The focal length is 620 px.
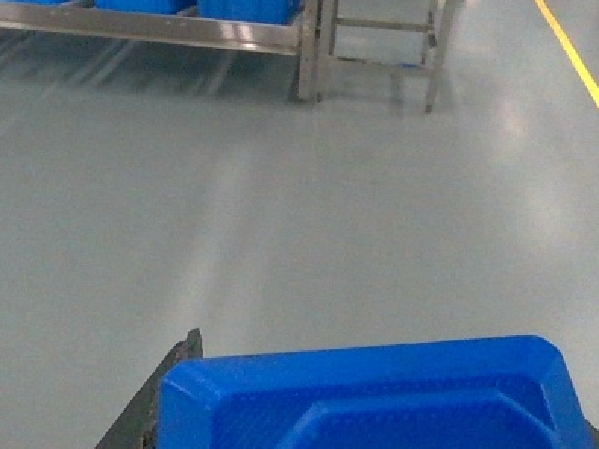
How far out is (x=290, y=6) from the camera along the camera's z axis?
2364mm

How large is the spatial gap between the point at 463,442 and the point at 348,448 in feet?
0.040

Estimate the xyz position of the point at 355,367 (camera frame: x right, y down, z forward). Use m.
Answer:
(0.006, 0.016, 0.067)

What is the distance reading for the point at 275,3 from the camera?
227.3cm

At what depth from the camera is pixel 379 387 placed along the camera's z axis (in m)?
0.065

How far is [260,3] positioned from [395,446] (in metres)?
2.376

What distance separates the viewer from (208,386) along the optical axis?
0.067 meters

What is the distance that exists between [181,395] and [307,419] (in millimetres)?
14

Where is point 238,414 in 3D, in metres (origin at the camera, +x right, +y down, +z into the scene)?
(-0.006, 0.020, 0.064)

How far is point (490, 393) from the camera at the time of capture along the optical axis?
66mm

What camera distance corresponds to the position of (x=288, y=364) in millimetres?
69

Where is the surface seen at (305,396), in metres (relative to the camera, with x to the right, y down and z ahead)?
(0.001, 0.018, 0.064)

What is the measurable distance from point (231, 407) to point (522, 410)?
1.21 inches

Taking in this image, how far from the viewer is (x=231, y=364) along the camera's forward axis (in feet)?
0.238

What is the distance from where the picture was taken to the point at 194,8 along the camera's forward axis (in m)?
2.468

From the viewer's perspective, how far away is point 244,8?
2.296 m
